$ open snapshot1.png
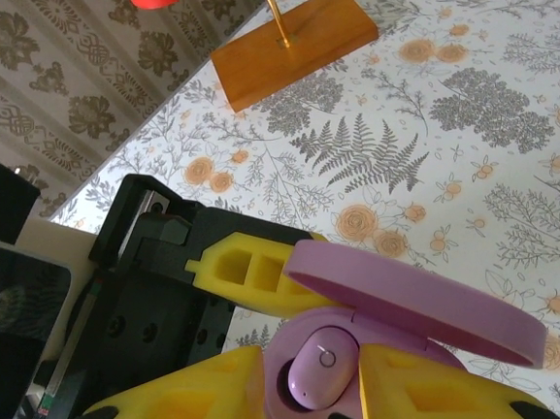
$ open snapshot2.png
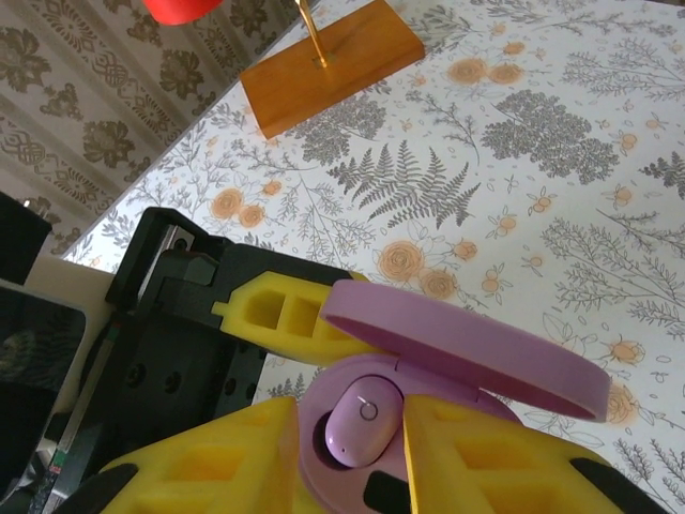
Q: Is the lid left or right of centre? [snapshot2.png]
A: right
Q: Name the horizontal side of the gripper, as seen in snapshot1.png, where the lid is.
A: right
